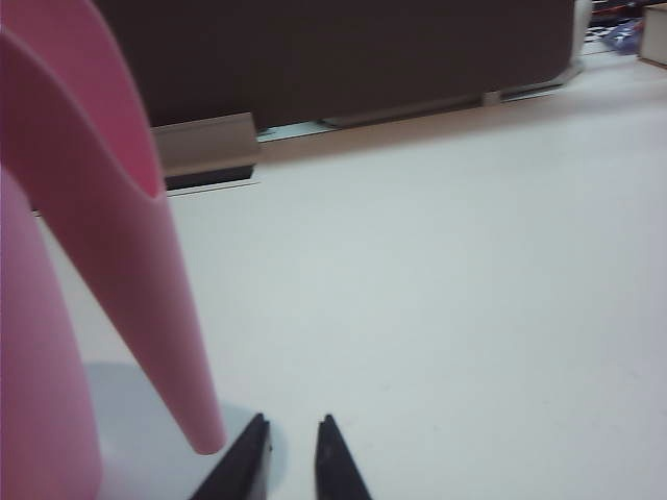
distance camera to the spot at x=543, y=132 (centimeters)	54.3
the spot at x=216, y=311 / the spot at x=651, y=328 distance (centimeters)	27.1
the spot at x=523, y=19 observed depth (centimeters)	60.1
d(the spot at x=523, y=19, the spot at x=650, y=314) (centimeters)	46.7
est. distance the spot at x=543, y=132 to the spot at x=639, y=242 (centimeters)	24.7
the spot at x=650, y=314 distance to camera (centimeters)	27.2
depth to the spot at x=320, y=239 (centimeters)	40.7
greater camera distance (the spot at x=216, y=311, the spot at x=651, y=328)	spot at x=216, y=311
